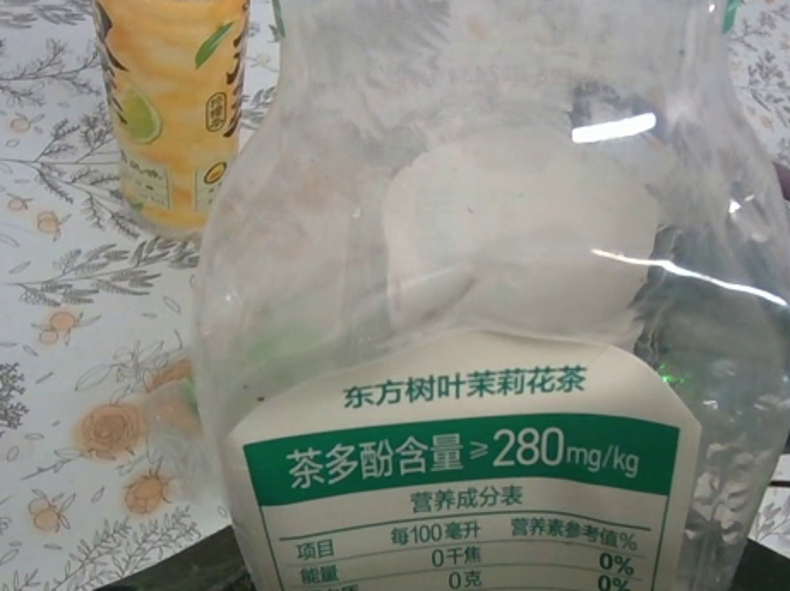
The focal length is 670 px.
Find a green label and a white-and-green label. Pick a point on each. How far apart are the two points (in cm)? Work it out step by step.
Green label: pixel (588, 449), depth ≈ 6.3 cm
White-and-green label: pixel (461, 506), depth ≈ 6.5 cm
Difference in the image plane ≈ 1.3 cm
Depth difference = 6.5 - 6.3 = 0.2 cm
Total distance = sqrt(difference in the image plane^2 + depth difference^2) = sqrt(1.3^2 + 0.2^2) = 1.3 cm
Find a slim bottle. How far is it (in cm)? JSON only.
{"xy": [501, 352], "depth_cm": 5.9}
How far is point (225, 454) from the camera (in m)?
0.06
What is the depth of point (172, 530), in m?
0.35
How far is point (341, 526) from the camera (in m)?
0.07
